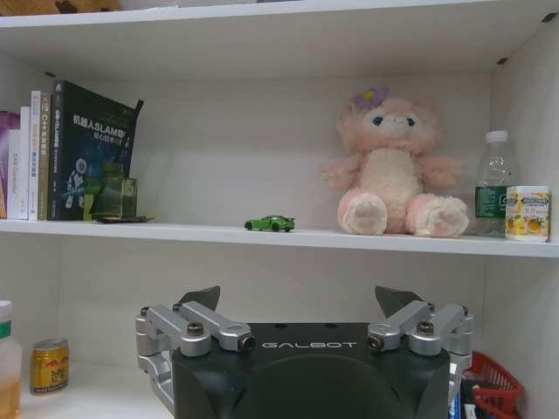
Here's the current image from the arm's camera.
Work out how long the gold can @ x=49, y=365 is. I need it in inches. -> 3.8
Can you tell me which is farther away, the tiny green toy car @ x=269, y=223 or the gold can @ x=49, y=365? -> gold can
